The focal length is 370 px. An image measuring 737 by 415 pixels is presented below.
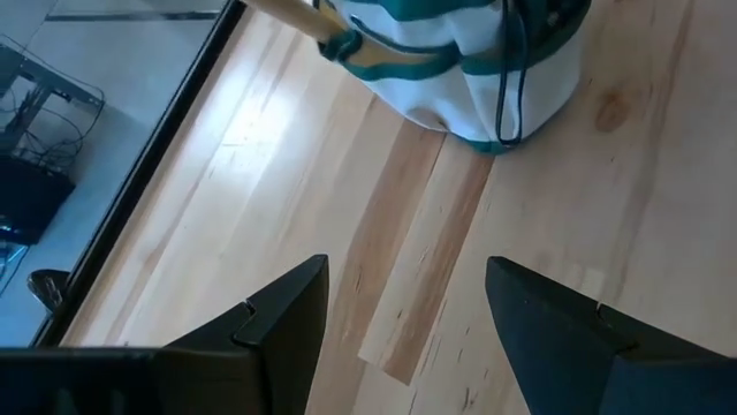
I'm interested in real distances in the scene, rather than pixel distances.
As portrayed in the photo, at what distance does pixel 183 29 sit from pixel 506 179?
303.2cm

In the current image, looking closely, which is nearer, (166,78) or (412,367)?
(412,367)

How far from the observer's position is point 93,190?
2.293 metres

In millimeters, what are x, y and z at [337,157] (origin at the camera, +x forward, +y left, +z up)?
(352, 31, 50)

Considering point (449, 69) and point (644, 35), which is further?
point (644, 35)

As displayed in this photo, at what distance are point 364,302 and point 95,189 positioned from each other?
104.01 inches

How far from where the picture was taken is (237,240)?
0.370 metres

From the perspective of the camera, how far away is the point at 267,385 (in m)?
0.062

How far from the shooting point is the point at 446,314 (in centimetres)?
25.9

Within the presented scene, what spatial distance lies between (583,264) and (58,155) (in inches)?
126.92

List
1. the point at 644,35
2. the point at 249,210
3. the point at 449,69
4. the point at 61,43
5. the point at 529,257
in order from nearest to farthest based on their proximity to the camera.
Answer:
the point at 449,69
the point at 529,257
the point at 644,35
the point at 249,210
the point at 61,43

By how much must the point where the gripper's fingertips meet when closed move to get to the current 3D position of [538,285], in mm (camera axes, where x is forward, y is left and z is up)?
(-26, -28, 2)

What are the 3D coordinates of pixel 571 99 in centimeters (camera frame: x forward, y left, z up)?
(27.5, -14.9, 8.2)

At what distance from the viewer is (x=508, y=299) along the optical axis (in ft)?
0.292

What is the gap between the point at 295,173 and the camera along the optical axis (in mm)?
369

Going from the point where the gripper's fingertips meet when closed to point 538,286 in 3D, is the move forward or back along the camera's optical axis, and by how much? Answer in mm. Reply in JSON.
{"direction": "back", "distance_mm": 27}

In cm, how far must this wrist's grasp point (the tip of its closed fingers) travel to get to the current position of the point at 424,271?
17.2

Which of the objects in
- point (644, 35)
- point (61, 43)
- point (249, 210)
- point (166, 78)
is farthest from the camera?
point (61, 43)

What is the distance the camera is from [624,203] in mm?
236

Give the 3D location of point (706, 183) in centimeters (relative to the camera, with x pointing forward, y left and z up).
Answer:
(22.1, -20.2, 1.6)

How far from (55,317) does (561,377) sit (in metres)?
0.544

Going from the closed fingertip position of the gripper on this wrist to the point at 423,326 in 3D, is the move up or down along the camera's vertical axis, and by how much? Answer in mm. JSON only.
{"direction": "down", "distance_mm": 63}

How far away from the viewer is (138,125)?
239.0cm

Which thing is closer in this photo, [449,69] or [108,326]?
[449,69]

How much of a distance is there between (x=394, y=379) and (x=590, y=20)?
31.3cm

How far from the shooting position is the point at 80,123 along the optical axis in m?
2.628

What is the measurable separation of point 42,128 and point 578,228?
10.874 feet
